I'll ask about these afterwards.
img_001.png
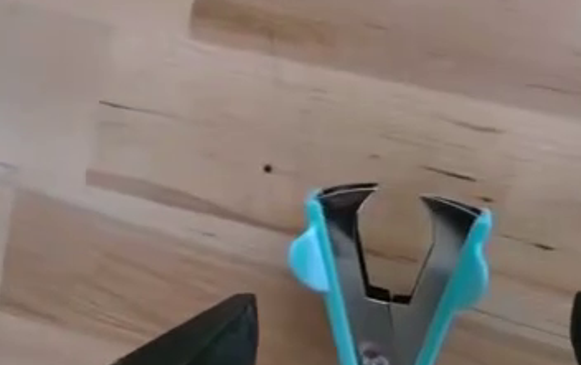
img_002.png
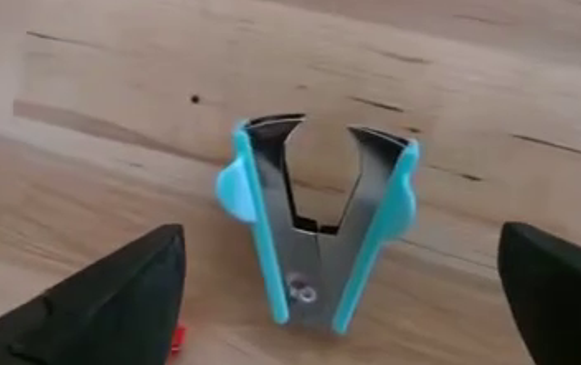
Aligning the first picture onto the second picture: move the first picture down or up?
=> up
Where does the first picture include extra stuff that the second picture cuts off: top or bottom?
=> top
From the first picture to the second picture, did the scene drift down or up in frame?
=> up
